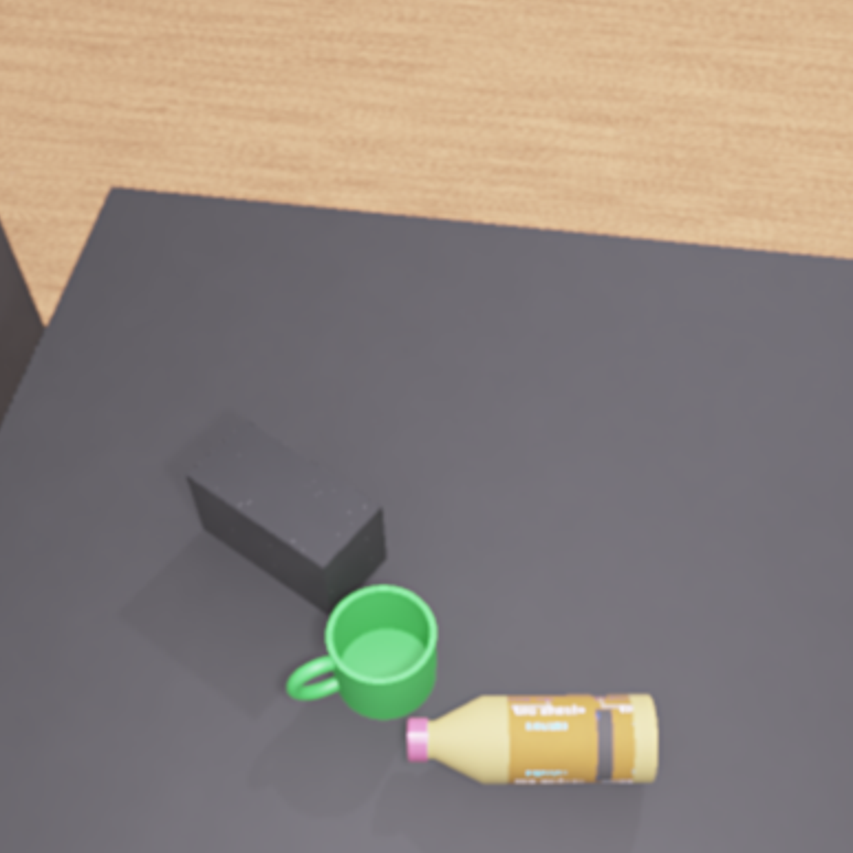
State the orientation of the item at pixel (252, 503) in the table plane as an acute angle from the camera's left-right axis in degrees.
38
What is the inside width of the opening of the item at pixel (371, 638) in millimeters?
72
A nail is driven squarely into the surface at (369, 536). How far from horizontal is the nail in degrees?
1
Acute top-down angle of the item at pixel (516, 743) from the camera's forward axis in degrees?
88
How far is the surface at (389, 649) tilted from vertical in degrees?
90
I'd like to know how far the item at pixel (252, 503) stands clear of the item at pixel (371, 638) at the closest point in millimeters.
25
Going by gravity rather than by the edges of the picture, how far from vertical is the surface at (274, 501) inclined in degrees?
90
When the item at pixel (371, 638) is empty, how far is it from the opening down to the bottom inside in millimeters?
60
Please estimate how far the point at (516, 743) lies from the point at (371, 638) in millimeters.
163
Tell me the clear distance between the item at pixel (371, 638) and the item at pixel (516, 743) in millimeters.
18
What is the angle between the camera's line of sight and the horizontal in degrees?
52
